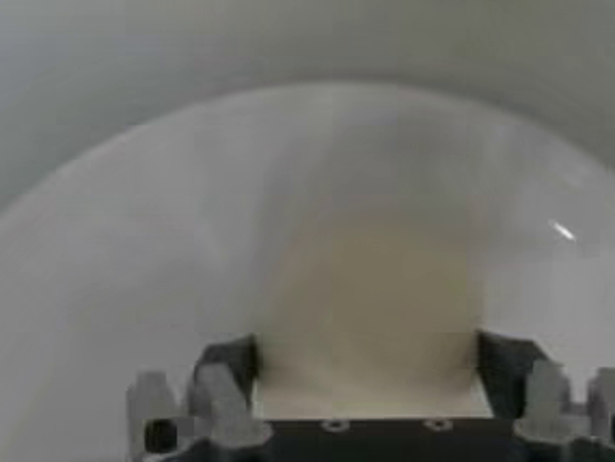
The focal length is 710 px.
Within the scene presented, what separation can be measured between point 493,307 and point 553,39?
0.100 metres

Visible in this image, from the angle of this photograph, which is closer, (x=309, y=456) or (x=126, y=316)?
(x=309, y=456)

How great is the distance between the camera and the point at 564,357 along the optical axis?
255 mm

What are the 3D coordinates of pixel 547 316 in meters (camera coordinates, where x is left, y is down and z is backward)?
(-0.085, 0.030, -0.250)

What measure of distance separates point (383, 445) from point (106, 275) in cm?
10.5

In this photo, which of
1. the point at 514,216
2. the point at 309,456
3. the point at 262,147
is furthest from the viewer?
the point at 514,216

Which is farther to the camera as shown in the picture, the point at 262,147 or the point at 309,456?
the point at 262,147

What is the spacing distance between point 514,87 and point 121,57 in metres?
0.136

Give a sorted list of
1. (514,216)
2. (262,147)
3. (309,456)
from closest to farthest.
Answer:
(309,456) < (262,147) < (514,216)

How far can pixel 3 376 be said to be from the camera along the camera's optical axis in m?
0.217

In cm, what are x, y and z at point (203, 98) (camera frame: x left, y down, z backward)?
(3.4, -4.4, -23.3)

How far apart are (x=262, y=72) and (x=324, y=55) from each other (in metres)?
0.022

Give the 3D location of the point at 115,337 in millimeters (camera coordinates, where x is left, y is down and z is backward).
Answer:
(59, 33, -226)

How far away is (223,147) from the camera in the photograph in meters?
0.214

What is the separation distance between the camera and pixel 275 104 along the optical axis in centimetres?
21.2

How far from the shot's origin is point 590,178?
0.236m

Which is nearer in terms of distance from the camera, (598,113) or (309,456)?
(309,456)

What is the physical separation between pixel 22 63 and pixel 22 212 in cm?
5.1

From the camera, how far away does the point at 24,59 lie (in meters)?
0.223

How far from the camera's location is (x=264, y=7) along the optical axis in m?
0.234

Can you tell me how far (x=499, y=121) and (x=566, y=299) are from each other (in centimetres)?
6.9

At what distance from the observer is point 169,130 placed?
207 millimetres

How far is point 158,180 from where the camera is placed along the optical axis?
0.698ft
